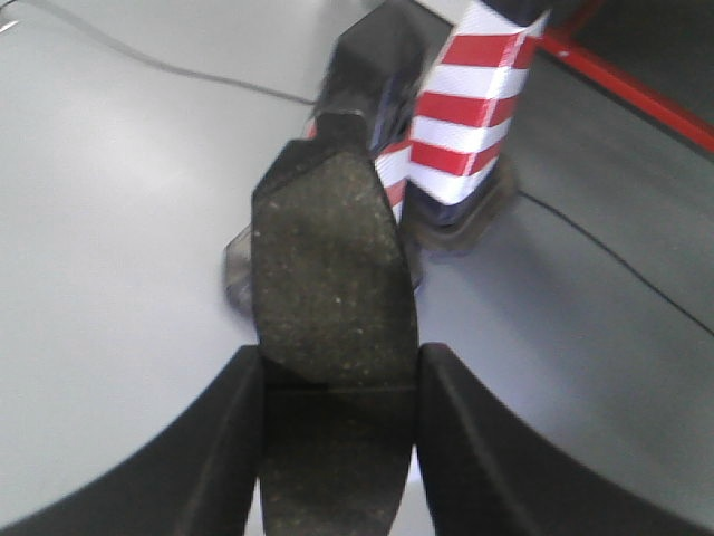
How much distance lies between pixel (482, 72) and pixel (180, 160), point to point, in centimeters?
69.4cm
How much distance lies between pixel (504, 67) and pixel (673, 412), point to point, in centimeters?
77.3cm
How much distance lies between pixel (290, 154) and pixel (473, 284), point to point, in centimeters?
113.2cm
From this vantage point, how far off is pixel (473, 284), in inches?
47.7in
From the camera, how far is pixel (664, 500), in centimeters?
102.8cm
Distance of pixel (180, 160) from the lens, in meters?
1.263m
